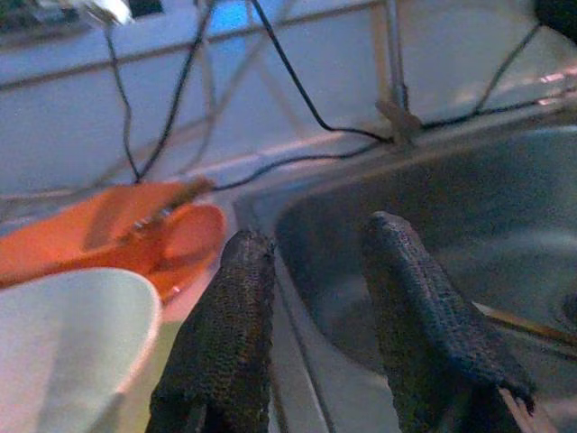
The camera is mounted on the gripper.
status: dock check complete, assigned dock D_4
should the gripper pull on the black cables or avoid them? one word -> Avoid
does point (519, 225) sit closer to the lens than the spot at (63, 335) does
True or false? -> false
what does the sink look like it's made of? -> It looks like grey metal, probably stainless steel.
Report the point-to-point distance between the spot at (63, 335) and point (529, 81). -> 29.0 inches
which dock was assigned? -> Dock D_4
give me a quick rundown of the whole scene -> A dark two-fingered gripper is reaching over the edge of a grey sink. To the left are a smooth white object and some orange items, with a brownish stick-like piece lying on them. Black cables run along the pale wall behind, and the image is a bit blurry.
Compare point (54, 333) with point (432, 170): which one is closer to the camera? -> point (54, 333)
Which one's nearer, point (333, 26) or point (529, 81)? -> point (333, 26)
